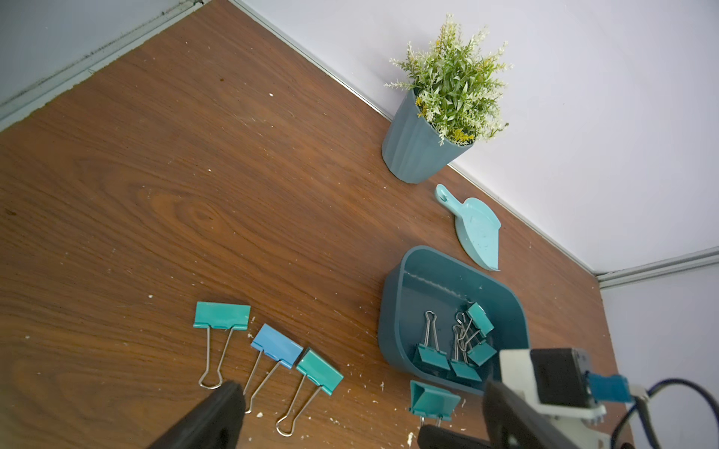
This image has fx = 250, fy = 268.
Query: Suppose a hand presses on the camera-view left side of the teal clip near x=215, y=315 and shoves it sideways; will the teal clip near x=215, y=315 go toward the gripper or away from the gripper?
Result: toward the gripper
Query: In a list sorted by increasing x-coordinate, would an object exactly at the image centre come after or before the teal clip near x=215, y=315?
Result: after
